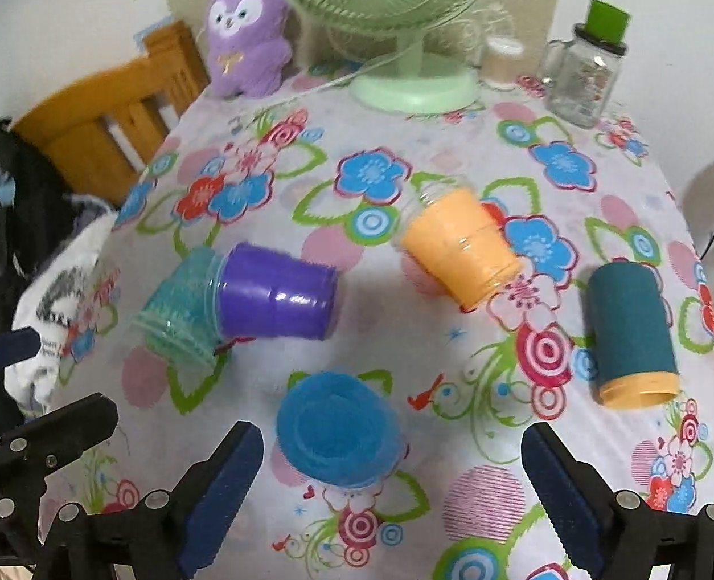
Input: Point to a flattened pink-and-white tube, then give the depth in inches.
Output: I don't see any flattened pink-and-white tube in this image.
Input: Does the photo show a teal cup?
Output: yes
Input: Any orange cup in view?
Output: yes
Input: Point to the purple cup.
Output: x=280, y=297
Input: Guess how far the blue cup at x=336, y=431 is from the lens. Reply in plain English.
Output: About 6.0 inches from the camera.
